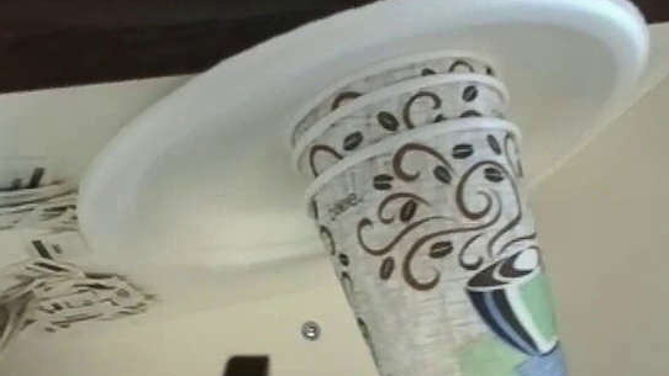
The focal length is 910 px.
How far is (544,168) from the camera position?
0.475 meters

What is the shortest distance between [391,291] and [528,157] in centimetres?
16.4

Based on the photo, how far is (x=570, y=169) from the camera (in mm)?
496

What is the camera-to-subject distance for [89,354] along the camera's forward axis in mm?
540

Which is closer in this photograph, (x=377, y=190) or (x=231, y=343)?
(x=377, y=190)

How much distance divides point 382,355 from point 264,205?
10.4 cm

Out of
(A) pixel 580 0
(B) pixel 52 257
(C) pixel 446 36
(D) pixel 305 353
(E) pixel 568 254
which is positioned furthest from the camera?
(D) pixel 305 353

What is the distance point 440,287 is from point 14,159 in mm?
154

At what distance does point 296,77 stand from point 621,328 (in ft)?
0.887

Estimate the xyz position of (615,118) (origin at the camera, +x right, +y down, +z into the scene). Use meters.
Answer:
(0.140, -0.034, 0.458)

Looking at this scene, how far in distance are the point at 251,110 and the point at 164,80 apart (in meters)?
0.032

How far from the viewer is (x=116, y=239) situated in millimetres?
358

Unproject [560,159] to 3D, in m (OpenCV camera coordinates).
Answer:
(0.115, -0.014, 0.462)

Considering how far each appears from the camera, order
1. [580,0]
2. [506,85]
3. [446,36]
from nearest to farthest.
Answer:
1. [580,0]
2. [446,36]
3. [506,85]

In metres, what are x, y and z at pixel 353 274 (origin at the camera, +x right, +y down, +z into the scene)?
(0.007, 0.032, 0.330)

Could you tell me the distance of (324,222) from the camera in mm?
342

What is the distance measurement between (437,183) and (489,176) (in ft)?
0.066

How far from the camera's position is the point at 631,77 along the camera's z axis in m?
0.358

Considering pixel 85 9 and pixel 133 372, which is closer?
pixel 85 9

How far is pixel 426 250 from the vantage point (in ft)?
1.027

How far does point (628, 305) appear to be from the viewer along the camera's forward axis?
18.57 inches

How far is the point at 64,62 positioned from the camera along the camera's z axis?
0.291 metres

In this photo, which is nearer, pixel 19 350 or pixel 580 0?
pixel 580 0
